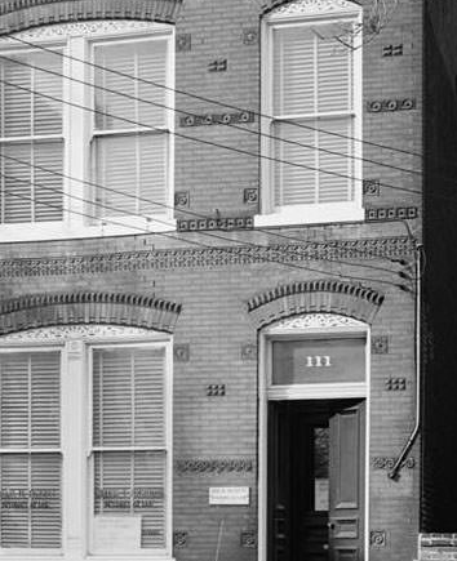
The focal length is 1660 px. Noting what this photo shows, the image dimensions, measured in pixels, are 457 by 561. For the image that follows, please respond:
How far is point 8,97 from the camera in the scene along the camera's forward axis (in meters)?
18.5

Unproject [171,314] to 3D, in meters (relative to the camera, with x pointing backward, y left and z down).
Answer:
(-17.69, 0.61, 0.36)

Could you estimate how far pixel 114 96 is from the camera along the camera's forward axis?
18.2 m

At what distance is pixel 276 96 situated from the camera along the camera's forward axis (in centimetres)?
1774

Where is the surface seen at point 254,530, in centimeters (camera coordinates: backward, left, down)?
(-1715, -27, 259)

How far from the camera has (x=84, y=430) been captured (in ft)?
58.8

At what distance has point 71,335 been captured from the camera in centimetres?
1803

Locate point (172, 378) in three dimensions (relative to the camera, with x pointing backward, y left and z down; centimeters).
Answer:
(-1765, 60, 105)

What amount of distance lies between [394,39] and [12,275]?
16.0ft

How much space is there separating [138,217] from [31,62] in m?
2.21

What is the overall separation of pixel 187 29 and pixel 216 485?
16.1ft

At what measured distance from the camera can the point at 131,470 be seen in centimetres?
1782

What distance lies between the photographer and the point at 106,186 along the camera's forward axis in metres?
18.2

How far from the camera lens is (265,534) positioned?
17136 mm

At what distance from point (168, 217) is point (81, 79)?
6.16 ft

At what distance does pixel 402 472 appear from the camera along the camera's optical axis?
660 inches

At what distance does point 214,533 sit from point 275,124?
4.37 meters

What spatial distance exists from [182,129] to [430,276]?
3095 millimetres
